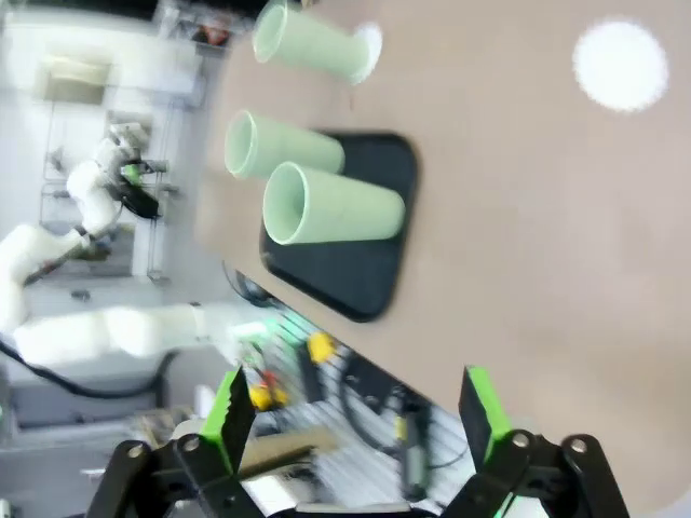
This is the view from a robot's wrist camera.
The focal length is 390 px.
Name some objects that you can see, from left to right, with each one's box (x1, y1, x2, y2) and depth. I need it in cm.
light green cup: [225, 111, 344, 179]; 46.8 cm
yellow tool: [249, 384, 288, 411]; 92.7 cm
light green cup: [253, 4, 371, 82]; 42.8 cm
black tray: [260, 132, 418, 323]; 56.0 cm
light green cup: [262, 163, 405, 245]; 46.5 cm
yellow tool: [308, 331, 336, 363]; 82.5 cm

